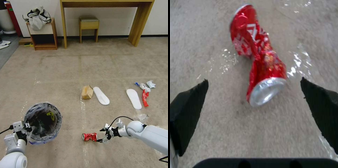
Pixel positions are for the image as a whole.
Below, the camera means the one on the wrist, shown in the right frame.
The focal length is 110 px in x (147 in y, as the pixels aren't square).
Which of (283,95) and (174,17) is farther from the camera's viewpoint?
(174,17)

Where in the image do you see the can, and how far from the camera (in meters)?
(258, 60), 0.172 meters

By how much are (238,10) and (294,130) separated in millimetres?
156

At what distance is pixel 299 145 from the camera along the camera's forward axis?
159 mm

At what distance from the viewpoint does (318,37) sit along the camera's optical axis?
18.4 cm

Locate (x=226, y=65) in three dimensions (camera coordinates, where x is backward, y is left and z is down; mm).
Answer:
(-218, 53, -27)

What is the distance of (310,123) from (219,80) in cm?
16.1

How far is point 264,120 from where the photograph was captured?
6.96 inches

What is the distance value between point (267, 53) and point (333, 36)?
102 mm

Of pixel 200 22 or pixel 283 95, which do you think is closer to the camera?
pixel 283 95

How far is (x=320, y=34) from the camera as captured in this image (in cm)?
18.5

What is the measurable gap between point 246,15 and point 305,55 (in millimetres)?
102

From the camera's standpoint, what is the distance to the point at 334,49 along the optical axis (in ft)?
0.574

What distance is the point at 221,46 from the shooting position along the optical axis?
230mm

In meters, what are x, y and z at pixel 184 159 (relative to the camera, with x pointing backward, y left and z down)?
(-0.194, 0.125, 0.101)

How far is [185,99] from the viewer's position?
0.268ft

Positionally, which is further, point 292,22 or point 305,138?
point 292,22

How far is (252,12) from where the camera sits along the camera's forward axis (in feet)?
0.593
